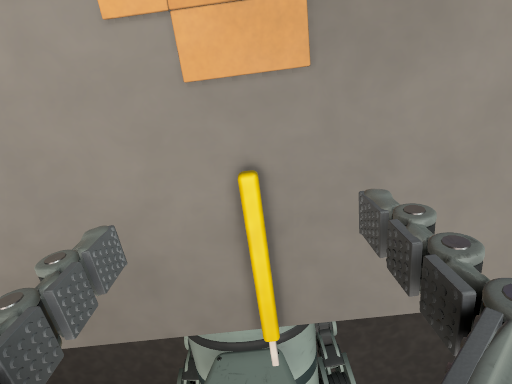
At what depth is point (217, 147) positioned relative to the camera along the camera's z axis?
0.260 metres

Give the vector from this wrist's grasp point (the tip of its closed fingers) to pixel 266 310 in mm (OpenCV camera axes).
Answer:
(19, 101, 158)

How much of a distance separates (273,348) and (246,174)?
7.92 inches

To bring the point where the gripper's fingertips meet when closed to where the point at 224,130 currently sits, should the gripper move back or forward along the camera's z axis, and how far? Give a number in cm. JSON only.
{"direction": "forward", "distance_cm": 10.7}

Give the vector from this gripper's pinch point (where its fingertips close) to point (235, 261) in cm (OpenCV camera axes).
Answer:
(-1.2, 5.1, 15.3)

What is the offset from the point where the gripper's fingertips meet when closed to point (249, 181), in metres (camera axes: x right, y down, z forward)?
(0.003, -0.026, 0.108)

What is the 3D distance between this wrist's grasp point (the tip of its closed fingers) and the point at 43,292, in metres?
0.080

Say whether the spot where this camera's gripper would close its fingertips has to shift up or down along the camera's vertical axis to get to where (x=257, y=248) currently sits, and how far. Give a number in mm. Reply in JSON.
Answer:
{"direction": "down", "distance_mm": 34}

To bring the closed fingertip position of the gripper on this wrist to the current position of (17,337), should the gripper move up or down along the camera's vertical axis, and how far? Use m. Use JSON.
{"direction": "down", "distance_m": 0.024}

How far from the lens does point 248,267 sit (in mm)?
304

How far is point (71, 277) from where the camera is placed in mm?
112

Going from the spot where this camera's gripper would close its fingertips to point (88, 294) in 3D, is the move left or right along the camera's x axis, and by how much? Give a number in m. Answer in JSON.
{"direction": "left", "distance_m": 0.057}

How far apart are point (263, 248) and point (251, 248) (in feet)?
0.036

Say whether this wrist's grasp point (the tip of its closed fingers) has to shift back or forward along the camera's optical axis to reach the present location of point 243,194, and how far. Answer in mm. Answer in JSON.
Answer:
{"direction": "forward", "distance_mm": 113}

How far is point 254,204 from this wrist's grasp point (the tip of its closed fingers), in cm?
11.6

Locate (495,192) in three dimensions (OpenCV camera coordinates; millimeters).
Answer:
(218, 0, 277)

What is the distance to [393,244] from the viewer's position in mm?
111

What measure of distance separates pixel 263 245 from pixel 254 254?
0.041ft

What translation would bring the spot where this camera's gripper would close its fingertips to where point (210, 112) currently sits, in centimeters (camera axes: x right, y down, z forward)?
(-2.9, -8.3, 10.1)

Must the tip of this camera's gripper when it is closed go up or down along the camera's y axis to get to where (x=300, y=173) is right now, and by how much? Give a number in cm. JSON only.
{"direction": "up", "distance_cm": 3.4}
